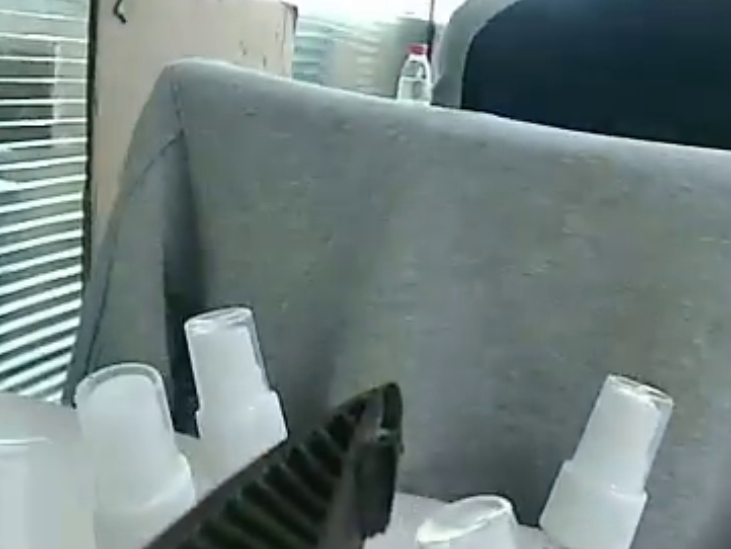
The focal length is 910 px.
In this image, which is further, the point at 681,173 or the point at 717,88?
the point at 717,88

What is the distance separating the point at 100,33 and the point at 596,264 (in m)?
0.821

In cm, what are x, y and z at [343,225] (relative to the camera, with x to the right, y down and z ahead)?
(-1.2, -2.6, 49.3)

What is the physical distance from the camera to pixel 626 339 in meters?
0.446

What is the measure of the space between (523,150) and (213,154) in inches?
6.98

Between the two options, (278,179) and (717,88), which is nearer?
(278,179)

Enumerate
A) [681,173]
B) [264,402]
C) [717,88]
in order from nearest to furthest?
1. [264,402]
2. [681,173]
3. [717,88]

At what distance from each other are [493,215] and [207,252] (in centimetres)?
17.5

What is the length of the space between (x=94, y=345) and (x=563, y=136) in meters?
0.314

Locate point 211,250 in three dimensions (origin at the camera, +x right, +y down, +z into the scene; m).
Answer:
(-0.088, -0.014, 0.537)

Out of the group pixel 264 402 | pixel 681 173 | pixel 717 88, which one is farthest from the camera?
pixel 717 88

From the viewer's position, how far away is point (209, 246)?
53.7cm

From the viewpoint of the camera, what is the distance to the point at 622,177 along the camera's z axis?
429 millimetres

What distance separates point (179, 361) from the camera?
1.850 feet

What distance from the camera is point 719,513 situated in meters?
0.453

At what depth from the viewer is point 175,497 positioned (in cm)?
21.2

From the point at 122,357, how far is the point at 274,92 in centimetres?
19.3

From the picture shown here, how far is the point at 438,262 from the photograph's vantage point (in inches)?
18.73

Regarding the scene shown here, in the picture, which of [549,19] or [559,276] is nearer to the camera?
[559,276]

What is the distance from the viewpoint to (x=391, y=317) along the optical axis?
1.617ft

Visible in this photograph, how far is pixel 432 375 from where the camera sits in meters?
0.492

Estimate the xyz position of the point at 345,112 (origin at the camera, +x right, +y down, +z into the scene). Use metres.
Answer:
(-0.010, -0.084, 0.478)
